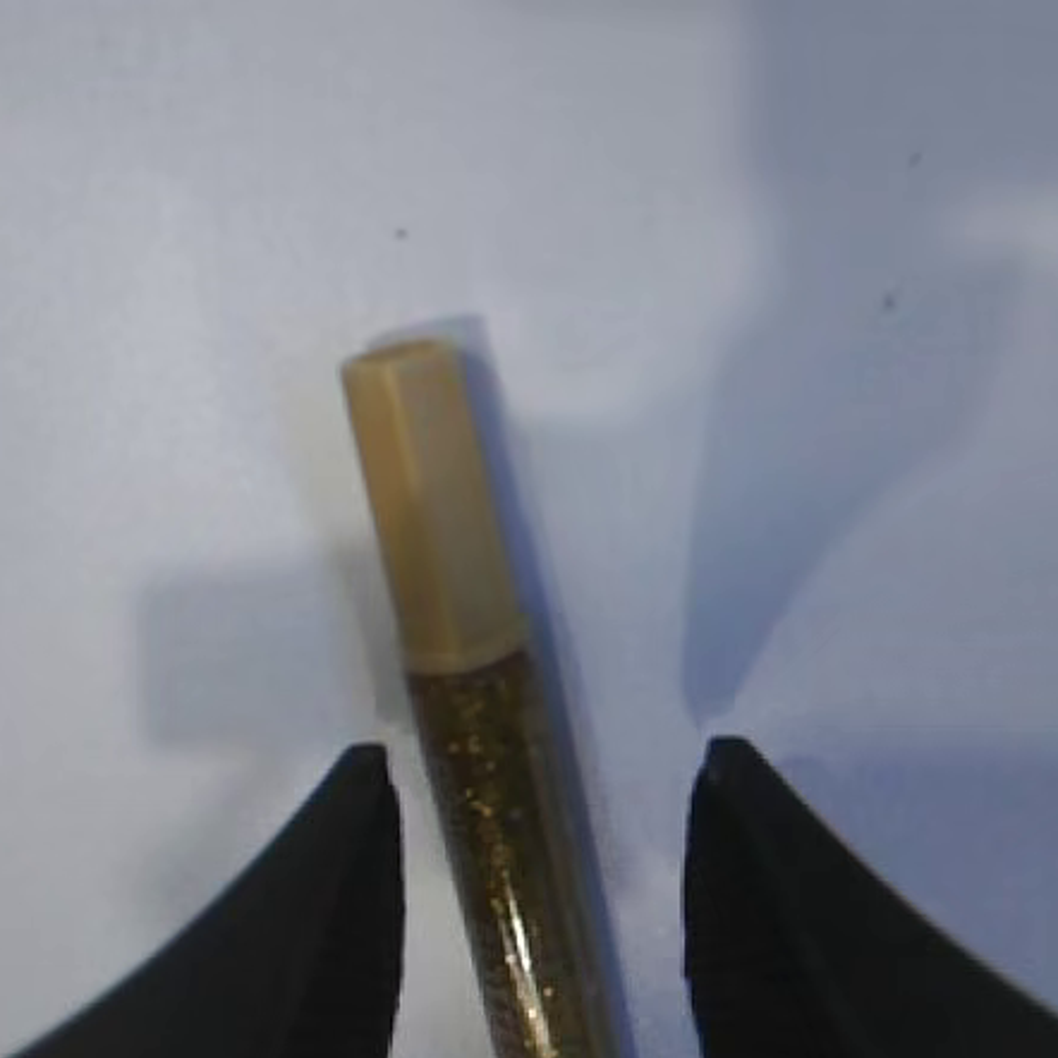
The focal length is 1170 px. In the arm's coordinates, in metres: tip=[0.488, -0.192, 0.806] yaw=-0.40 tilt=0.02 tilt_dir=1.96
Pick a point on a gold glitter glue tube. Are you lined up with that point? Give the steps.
Gold glitter glue tube: at (484, 793)
Going straight down, the gripper lands at: (537, 757)
Gap right in the image ≈ -0.006 m
Gap up in the image ≈ -0.004 m
Image right, in the arm's axes = (cos(yaw), sin(yaw)) = (cos(-0.40), sin(-0.40)) = (0.921, -0.389)
Image up, in the arm's axes = (-sin(yaw), cos(yaw)) = (0.389, 0.921)
Move = gap right * image right + gap up * image up = -0.006 * (0.921, -0.389) + (-0.004) * (0.389, 0.921) = (-0.007, -0.001) m
Goal = tip + move = (0.488, -0.192) + (-0.007, -0.001) = (0.481, -0.193) m
Length of the move = sqrt((-0.007)^2 + (-0.001)^2) = 0.007 m
Lined up (within 0.02 m)? 0.007 < 0.02, so yes
